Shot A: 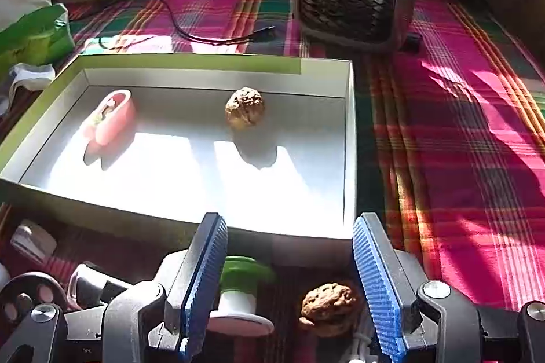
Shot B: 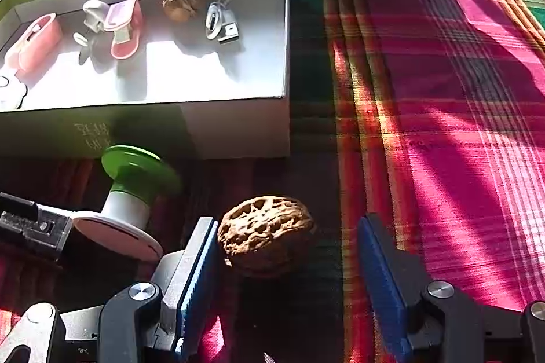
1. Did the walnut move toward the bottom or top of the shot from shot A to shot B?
bottom
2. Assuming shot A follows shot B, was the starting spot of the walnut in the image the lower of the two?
yes
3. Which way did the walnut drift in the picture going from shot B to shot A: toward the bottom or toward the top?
toward the top
